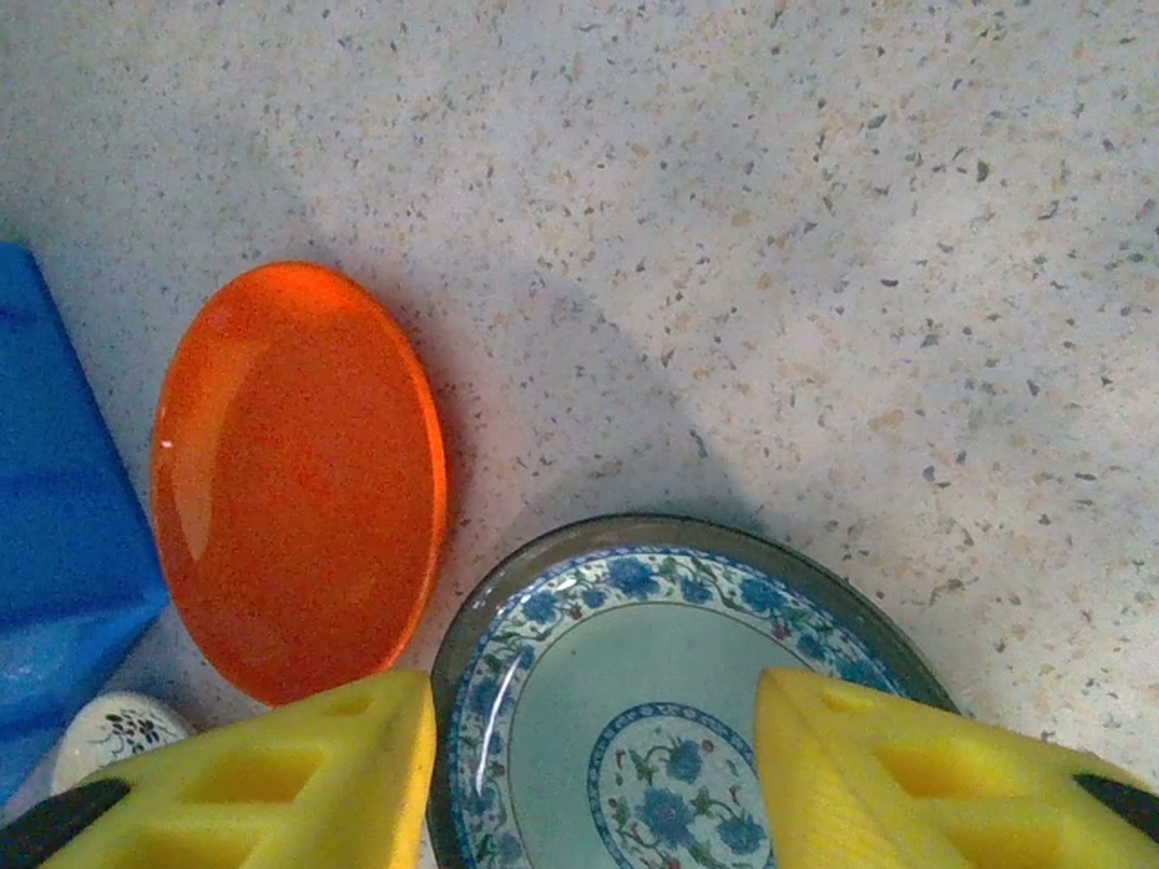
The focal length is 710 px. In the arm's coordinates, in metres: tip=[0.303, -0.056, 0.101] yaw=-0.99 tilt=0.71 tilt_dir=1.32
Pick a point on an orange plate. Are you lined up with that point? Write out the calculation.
Orange plate: pixel (299, 469)
Where the gripper would land, going straight down: (768, 601)
Offset right in the image ≈ -0.169 m
Offset up in the image ≈ 0.032 m
Image right, in the arm's axes = (cos(yaw), sin(yaw)) = (cos(-0.99), sin(-0.99)) = (0.549, -0.836)
Image up, in the arm's axes = (-sin(yaw), cos(yaw)) = (0.836, 0.549)
Move = offset right × image right + offset up × image up = -0.169 × (0.549, -0.836) + 0.032 × (0.836, 0.549) = (-0.066, 0.159) m
New position = tip + move = (0.303, -0.056) + (-0.066, 0.159) = (0.237, 0.103) m
Length of the move = √((-0.066)² + 0.159²) = 0.172 m
Lined up (within 0.02 m)? 0.172 ≥ 0.02, so no
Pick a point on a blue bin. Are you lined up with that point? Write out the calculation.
Blue bin: pixel (82, 589)
Where the gripper would land, going straight down: (768, 601)
Offset right in the image ≈ -0.256 m
Offset up in the image ≈ -0.013 m
Image right, in the arm's axes = (cos(yaw), sin(yaw)) = (cos(-0.99), sin(-0.99)) = (0.549, -0.836)
Image up, in the arm's axes = (-sin(yaw), cos(yaw)) = (0.836, 0.549)
Move = offset right × image right + offset up × image up = -0.256 × (0.549, -0.836) + (-0.013) × (0.836, 0.549) = (-0.151, 0.207) m
New position = tip + move = (0.303, -0.056) + (-0.151, 0.207) = (0.152, 0.151) m
Length of the move = √((-0.151)² + 0.207²) = 0.256 m
Lined up (within 0.02 m)? 0.256 ≥ 0.02, so no
